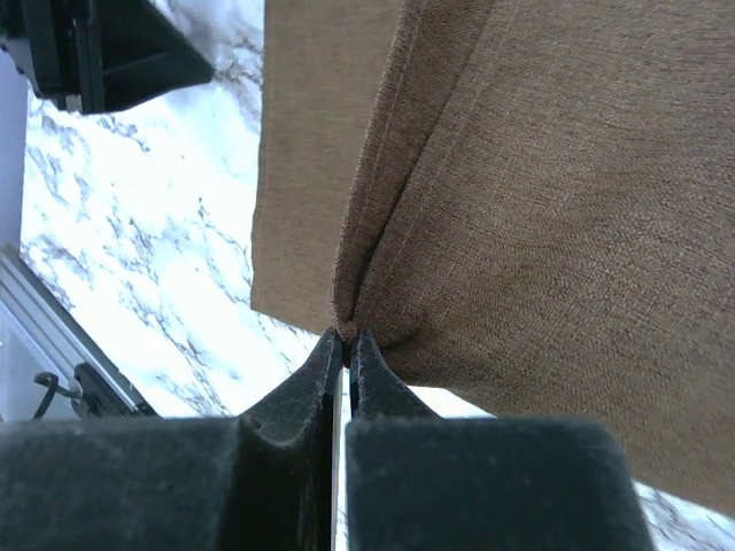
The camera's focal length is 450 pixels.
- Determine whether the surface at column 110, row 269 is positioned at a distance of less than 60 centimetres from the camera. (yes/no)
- yes
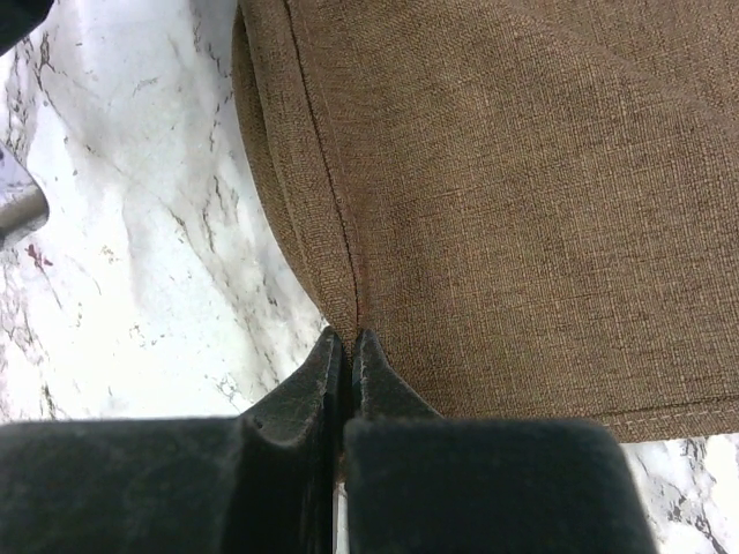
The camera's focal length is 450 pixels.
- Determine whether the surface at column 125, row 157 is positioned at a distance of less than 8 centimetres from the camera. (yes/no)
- no
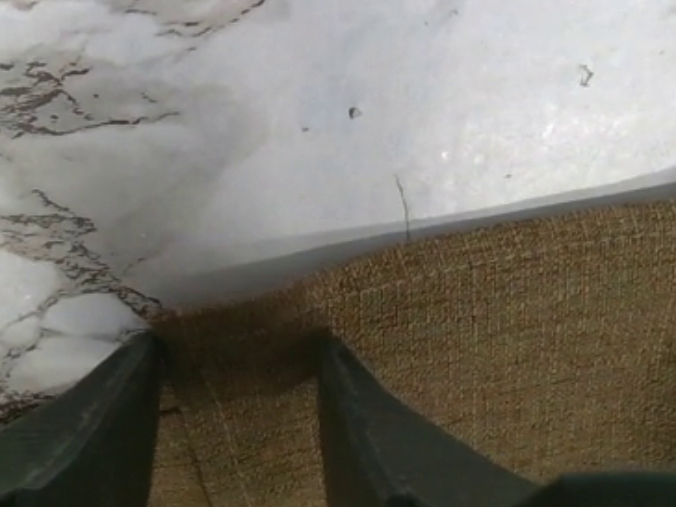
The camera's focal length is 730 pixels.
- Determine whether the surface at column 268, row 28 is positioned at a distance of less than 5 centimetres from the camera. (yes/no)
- no
